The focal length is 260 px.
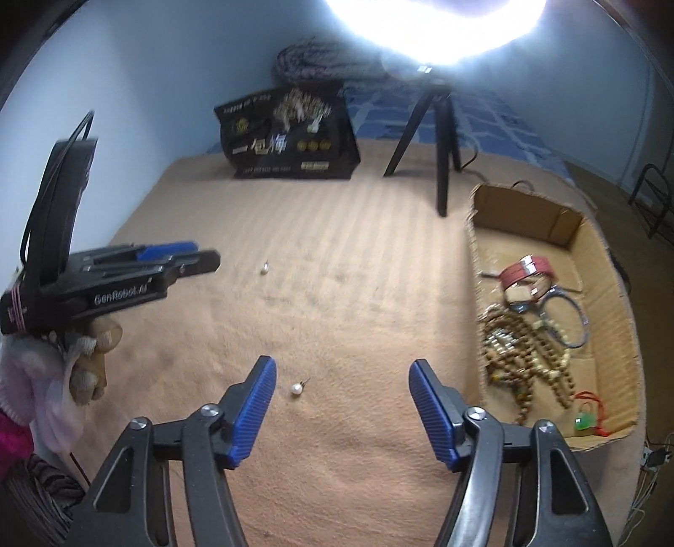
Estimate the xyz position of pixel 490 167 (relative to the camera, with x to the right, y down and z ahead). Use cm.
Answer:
(27.5, -22.7, 37.1)

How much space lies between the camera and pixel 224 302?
27.2 centimetres

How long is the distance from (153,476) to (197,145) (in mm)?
850

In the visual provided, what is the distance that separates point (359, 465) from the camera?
0.167 m

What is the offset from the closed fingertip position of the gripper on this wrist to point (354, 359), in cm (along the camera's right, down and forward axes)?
(1.2, 2.1, 8.8)

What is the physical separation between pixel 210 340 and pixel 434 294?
0.765ft

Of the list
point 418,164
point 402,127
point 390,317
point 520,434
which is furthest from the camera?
point 402,127

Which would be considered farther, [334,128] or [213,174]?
[213,174]

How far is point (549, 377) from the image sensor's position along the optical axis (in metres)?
0.164

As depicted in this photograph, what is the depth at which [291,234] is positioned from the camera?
32.1cm

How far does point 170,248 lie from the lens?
18.7 centimetres

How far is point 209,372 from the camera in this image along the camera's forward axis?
0.741 ft

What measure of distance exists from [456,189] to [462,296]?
7.86 inches

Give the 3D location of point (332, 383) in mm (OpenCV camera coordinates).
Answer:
(-6, 77, 208)

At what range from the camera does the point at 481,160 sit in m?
0.386

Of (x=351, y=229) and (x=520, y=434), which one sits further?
(x=351, y=229)

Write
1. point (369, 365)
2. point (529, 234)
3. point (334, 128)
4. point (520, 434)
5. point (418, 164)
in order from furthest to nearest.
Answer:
point (418, 164), point (334, 128), point (529, 234), point (369, 365), point (520, 434)

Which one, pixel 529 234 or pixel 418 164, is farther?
pixel 418 164

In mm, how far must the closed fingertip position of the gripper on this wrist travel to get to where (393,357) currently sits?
98

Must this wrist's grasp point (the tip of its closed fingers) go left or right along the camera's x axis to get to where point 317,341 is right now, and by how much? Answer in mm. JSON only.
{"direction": "left", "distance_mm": 21}

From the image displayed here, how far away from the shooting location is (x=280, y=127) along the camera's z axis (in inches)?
13.79

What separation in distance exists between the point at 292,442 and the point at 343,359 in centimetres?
8.5

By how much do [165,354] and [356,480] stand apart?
23.9 cm

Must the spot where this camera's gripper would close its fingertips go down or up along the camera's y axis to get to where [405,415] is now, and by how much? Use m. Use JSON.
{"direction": "down", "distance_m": 0.061}

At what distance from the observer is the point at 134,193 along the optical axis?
460 mm

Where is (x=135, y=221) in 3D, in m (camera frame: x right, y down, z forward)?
(-0.451, -0.156, 0.429)

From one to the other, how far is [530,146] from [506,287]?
58.7cm
